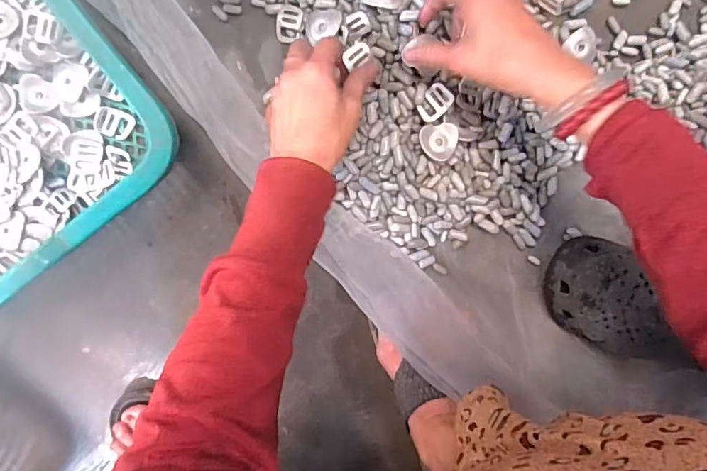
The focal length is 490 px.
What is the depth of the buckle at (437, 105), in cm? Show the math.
Opposite edges: (448, 89), (421, 119)
Physical span ≈ 3.6 cm
Apparent span = √((448 - 421)² + (119 - 89)²) = 40 px
Depth = focal length × physical span / apparent span = 490 × 3.6 / 40 = 44.1 cm
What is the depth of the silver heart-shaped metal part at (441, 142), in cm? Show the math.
Opposite edges: (442, 122), (442, 162)
Physical span ≈ 3.7 cm
Apparent span = 162 - 122 = 40 px
Depth = focal length × physical span / apparent span = 490 × 3.7 / 40 = 45.3 cm
